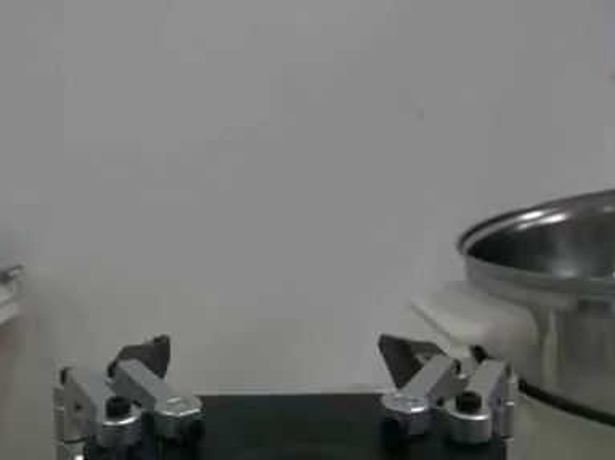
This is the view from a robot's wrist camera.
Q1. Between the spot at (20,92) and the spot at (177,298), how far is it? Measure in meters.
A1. 0.32 m

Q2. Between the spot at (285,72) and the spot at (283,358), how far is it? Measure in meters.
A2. 0.35 m

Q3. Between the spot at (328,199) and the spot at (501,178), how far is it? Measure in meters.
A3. 0.20 m

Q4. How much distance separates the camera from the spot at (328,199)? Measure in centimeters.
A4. 65 cm

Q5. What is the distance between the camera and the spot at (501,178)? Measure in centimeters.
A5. 65 cm

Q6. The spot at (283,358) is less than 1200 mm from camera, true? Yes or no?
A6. yes

